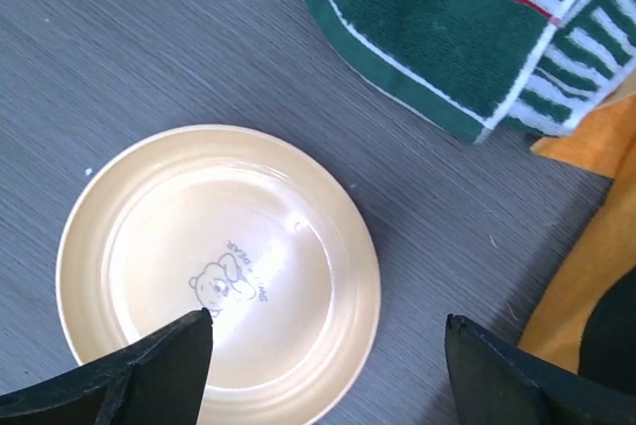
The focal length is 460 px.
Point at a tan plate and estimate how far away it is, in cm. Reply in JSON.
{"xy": [215, 217], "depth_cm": 29.1}
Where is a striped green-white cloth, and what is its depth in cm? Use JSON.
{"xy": [477, 59], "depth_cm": 25.1}
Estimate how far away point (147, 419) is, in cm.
9.8
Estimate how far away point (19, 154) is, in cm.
29.7
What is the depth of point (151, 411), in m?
0.10
